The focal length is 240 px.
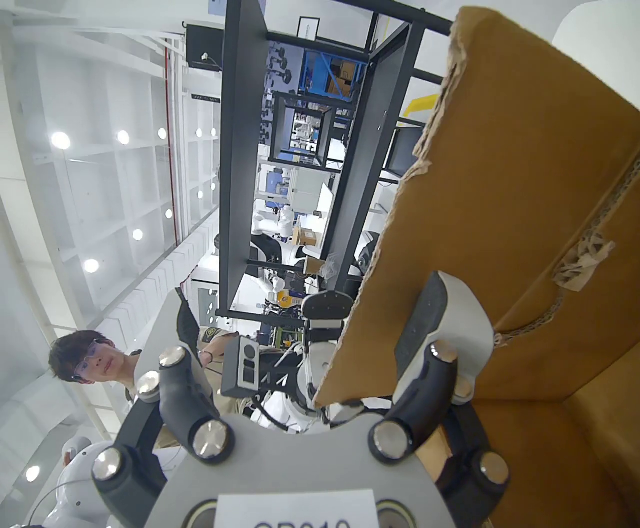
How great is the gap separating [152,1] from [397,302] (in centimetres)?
348.7

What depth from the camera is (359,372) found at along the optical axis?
0.153 m

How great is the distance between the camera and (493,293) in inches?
5.00

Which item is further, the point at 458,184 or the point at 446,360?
the point at 458,184

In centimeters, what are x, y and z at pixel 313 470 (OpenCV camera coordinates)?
(0.0, 4.7, 5.2)

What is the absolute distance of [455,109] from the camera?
83 millimetres

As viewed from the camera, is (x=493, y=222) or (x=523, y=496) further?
(x=523, y=496)

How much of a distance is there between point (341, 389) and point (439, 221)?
0.418 feet

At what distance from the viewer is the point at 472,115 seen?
84 millimetres

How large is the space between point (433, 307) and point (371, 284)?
0.035 meters

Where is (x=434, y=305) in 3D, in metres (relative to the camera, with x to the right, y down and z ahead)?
(0.044, 0.018, 0.088)

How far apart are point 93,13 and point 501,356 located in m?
3.881

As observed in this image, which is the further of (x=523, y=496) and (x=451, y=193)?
(x=523, y=496)

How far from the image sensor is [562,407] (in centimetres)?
21.3

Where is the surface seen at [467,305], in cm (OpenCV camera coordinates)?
(5.3, 1.7, 8.2)

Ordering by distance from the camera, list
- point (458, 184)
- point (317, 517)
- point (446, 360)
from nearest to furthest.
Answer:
point (317, 517)
point (446, 360)
point (458, 184)

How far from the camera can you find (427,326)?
8.5 cm

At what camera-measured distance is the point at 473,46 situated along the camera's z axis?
0.074 meters

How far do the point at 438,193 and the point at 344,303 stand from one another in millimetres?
192

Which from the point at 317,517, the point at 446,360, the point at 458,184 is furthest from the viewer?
the point at 458,184

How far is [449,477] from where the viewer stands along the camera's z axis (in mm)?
64

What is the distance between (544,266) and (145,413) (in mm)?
184

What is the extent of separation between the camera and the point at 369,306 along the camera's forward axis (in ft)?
0.411
